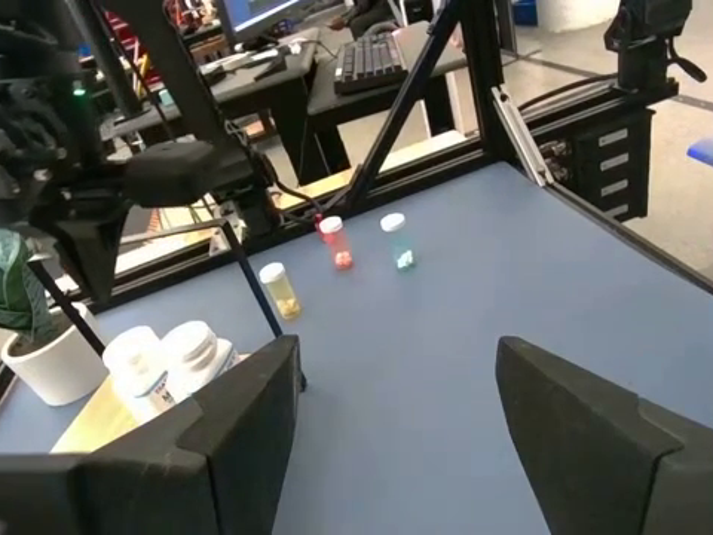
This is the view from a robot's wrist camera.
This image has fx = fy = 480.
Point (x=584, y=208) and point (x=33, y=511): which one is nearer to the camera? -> point (x=33, y=511)
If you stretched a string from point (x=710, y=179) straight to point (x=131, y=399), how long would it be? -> roughly 2155 millimetres
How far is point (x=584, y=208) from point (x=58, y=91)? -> roughly 518 millimetres
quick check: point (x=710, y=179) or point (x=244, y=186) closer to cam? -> point (x=244, y=186)
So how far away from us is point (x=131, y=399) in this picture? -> roughly 346 millimetres
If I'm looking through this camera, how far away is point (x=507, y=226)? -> roughly 570 millimetres
